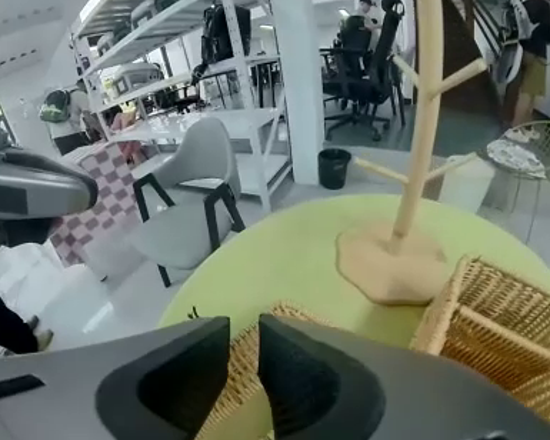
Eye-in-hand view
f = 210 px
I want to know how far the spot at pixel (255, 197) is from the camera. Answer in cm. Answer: 176.2 cm
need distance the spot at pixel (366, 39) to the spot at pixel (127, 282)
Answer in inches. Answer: 136.2 in
